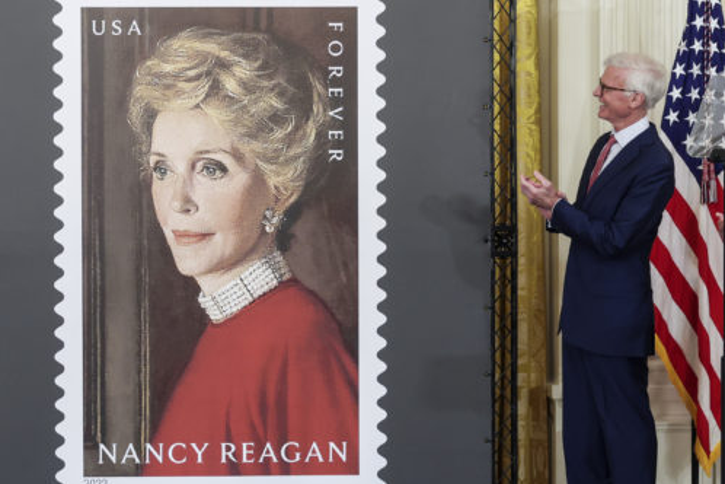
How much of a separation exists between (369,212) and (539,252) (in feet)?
3.29

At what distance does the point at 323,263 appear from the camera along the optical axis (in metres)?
5.27

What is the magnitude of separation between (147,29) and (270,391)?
1.51 m

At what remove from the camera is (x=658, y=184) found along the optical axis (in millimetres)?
5059

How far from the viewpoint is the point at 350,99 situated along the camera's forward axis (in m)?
5.26

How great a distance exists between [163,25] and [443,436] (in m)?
1.97

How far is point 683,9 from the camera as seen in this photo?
590 centimetres

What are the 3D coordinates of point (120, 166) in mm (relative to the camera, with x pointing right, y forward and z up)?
(-955, 5167, 296)

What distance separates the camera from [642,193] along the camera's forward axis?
5.05m

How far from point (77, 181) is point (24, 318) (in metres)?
0.58

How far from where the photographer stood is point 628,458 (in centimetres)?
515

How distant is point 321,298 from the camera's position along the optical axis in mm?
5269

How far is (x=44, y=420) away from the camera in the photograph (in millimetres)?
5133

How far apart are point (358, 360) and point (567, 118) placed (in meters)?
1.47

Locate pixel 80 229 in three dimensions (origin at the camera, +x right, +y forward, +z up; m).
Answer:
(-1.11, 5.14, 0.05)

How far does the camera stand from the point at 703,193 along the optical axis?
5.53 metres

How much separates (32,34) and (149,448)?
5.56 feet

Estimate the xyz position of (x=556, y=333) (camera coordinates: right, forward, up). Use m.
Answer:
(0.85, 5.91, -0.40)
